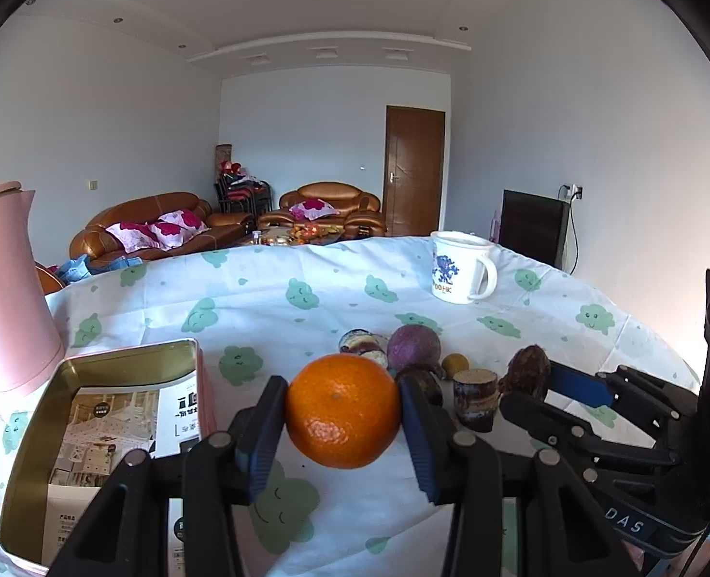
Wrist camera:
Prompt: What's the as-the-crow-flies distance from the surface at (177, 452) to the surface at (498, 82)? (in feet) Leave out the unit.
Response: 11

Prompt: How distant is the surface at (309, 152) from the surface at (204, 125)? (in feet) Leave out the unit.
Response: 5

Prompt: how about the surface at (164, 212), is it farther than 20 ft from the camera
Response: no

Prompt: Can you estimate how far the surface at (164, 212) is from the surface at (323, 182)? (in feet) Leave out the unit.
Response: 7

